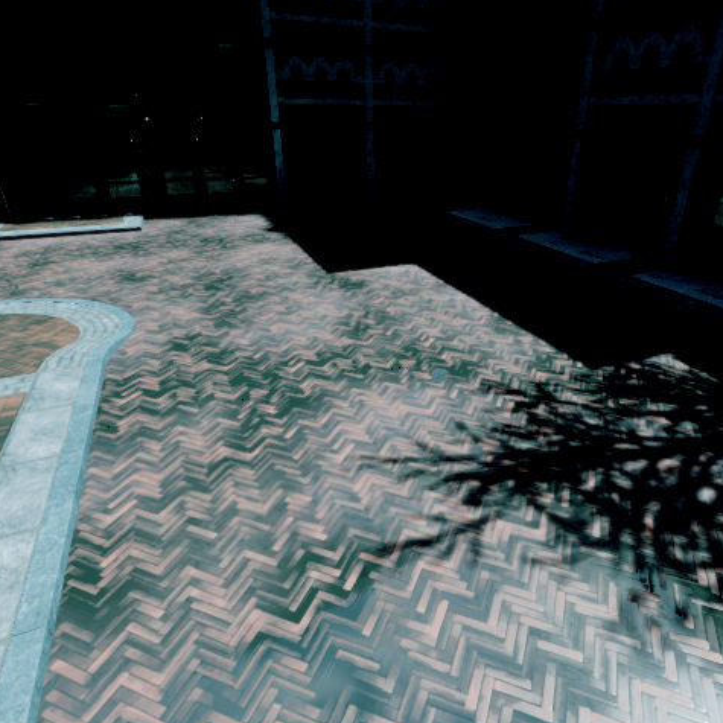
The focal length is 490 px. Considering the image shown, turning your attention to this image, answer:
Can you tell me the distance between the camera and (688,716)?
11.0 ft

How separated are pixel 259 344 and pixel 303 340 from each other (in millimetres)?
801

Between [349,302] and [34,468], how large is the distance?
6.68 meters

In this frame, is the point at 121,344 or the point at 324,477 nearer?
the point at 324,477

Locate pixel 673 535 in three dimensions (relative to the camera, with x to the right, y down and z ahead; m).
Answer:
(3.22, 1.78, 4.75)

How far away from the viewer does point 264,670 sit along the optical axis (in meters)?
3.90

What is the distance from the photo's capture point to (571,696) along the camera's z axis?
11.6ft

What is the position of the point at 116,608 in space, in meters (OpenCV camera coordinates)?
(-2.07, 2.11, 4.48)

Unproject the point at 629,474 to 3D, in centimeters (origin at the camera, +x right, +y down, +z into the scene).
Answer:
(323, 135, 559)

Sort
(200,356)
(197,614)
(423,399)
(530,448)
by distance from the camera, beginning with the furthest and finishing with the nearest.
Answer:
(200,356), (423,399), (530,448), (197,614)

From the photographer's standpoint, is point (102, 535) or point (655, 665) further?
point (102, 535)

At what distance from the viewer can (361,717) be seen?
354cm

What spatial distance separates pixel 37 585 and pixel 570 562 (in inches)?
188

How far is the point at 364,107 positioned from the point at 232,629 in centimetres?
2094

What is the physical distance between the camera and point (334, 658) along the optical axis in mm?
3934

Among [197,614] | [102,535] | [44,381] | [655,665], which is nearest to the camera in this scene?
[655,665]

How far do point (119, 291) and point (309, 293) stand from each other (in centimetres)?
448

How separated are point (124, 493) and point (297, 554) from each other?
2252mm

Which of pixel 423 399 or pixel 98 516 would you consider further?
pixel 423 399

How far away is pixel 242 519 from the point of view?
531 centimetres

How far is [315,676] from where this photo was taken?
3.82 metres

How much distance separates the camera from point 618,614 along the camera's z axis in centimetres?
405

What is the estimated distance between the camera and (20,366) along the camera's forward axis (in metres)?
8.45
